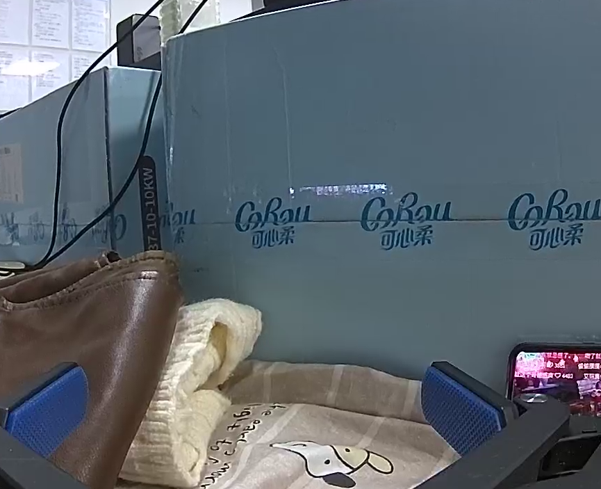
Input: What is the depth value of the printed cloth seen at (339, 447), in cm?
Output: 26.7
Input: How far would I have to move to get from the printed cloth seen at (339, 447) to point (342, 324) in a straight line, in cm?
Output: 7.9
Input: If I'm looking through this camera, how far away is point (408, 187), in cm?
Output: 29.2
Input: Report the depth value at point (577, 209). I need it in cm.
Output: 25.4
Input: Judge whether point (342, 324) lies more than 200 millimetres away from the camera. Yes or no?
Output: Yes
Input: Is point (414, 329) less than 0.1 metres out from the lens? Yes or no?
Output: No
